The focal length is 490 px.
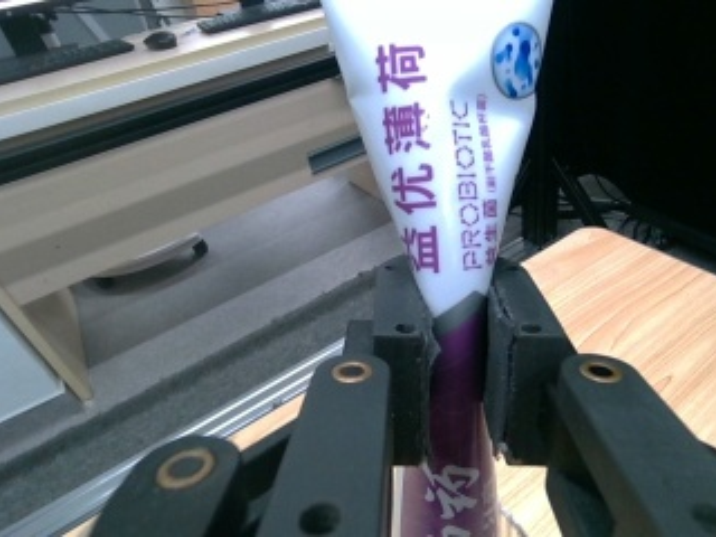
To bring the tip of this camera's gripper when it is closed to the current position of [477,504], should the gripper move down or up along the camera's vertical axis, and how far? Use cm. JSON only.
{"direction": "down", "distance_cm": 3.9}

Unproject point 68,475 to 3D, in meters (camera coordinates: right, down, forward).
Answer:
(-0.677, 0.487, 1.194)

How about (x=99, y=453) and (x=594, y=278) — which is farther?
(x=99, y=453)

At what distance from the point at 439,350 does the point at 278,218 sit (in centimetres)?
197.3

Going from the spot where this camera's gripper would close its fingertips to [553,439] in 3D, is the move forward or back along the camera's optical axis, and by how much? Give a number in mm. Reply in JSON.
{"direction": "back", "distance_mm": 38}

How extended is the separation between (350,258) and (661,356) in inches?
53.40

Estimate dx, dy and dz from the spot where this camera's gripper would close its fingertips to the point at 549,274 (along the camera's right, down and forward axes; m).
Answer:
(0.173, -0.002, 0.361)

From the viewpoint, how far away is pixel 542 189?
1495 mm

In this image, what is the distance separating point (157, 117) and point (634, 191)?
4.150 feet

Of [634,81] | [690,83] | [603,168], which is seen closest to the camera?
[690,83]

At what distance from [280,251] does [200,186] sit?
0.554m

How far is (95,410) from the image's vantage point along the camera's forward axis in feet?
4.416

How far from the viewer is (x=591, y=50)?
127.3 centimetres

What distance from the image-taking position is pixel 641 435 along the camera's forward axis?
0.183 feet

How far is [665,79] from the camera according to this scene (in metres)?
1.127

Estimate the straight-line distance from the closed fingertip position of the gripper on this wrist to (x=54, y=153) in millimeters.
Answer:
894

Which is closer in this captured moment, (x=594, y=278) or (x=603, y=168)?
(x=594, y=278)

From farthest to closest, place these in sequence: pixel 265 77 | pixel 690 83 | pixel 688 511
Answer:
pixel 690 83
pixel 265 77
pixel 688 511

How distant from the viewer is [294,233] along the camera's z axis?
1896mm

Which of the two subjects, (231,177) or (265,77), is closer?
(265,77)

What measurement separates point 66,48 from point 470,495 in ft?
5.194

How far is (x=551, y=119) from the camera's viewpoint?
142.3 centimetres

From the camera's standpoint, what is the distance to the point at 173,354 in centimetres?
146.4

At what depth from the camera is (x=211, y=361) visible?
1409mm

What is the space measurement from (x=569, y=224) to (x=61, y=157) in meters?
1.432

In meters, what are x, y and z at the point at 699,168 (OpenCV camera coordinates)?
(0.866, -0.253, 1.156)

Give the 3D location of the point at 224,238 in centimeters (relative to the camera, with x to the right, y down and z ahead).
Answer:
(-52.0, -12.0, 196.8)
